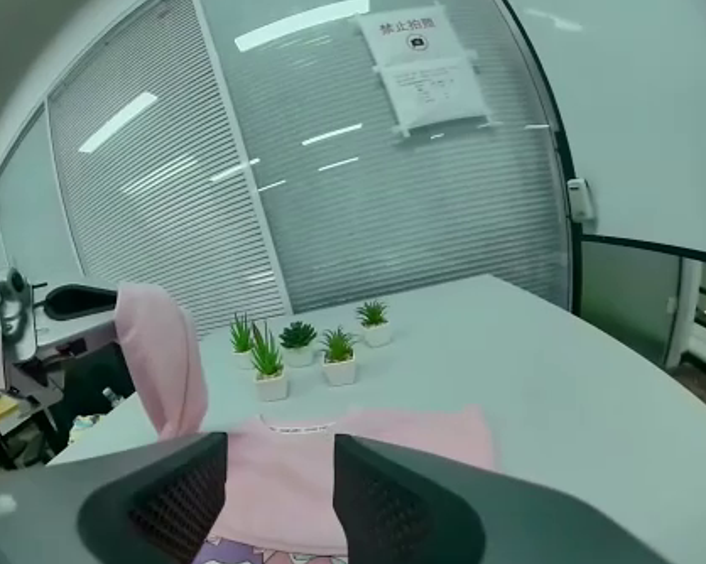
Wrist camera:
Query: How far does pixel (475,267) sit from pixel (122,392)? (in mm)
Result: 1590 mm
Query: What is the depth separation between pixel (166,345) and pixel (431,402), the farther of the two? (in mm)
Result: 149 mm
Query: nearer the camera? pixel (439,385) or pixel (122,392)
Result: pixel (439,385)
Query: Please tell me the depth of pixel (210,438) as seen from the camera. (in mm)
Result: 76 mm
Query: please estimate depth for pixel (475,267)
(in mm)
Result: 915 mm
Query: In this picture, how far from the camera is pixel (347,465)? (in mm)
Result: 89 mm
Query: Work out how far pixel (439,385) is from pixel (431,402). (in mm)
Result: 40 mm
